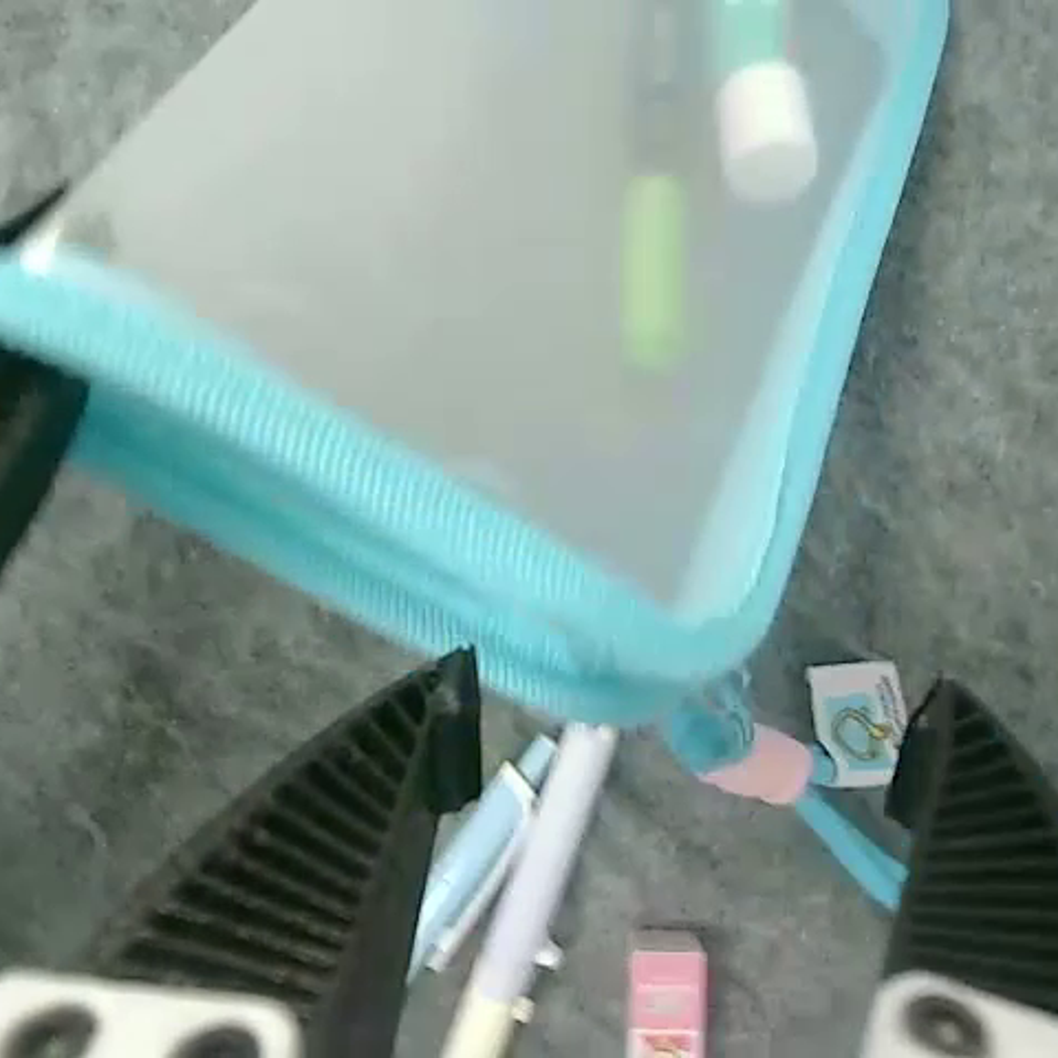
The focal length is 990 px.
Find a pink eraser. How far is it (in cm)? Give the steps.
Location: (664, 981)
Edge pixels: (629, 992), (708, 992)
Span in pixels = 708 - 629 = 79 px
Actual span: about 1.8 cm
Depth = focal length * actual span / span in pixels = 990 * 1.8 / 79 = 22.6 cm
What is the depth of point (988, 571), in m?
0.249
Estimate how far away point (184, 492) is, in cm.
15.7
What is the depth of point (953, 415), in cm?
25.2
